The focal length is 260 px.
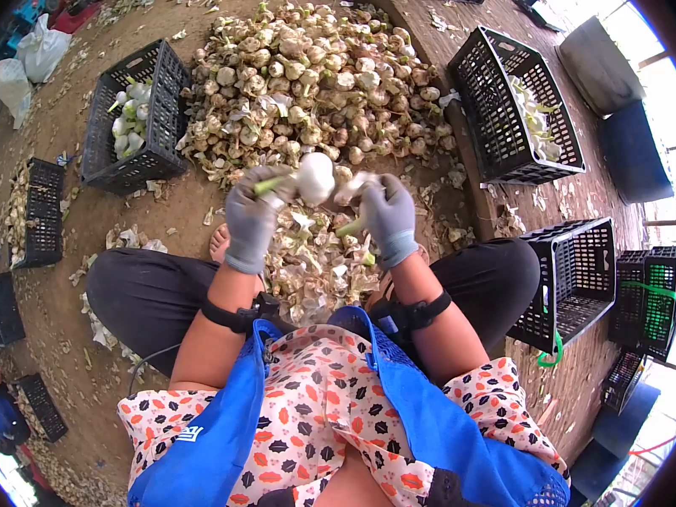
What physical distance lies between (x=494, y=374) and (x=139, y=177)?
3.223 ft

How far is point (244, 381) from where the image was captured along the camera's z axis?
209 millimetres

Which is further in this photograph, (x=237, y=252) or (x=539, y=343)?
(x=539, y=343)

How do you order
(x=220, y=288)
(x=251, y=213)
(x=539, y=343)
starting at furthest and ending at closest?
(x=539, y=343) → (x=220, y=288) → (x=251, y=213)

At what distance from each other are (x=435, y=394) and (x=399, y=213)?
0.224 m

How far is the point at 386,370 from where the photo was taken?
0.711 feet

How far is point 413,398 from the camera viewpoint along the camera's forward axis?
0.628ft

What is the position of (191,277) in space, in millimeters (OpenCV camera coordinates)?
(-249, 40, 392)

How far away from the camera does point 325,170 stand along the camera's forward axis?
30.1 cm

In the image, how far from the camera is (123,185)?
625 mm

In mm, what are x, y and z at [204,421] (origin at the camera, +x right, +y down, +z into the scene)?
(-108, 139, 159)

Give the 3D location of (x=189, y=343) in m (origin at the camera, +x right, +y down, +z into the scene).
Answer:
(-0.198, 0.121, 0.291)

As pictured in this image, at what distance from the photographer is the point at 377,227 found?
32.9 centimetres

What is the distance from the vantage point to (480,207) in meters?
0.698

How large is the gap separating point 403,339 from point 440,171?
616 mm

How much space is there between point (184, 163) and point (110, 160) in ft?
1.011

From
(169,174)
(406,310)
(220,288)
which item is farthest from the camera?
(169,174)

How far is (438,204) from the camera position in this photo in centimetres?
77.2

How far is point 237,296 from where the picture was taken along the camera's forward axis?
12.37 inches

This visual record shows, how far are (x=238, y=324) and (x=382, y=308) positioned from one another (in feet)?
0.663

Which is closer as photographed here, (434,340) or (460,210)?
(434,340)

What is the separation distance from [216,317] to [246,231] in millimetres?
125

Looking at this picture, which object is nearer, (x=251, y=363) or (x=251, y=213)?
(x=251, y=363)
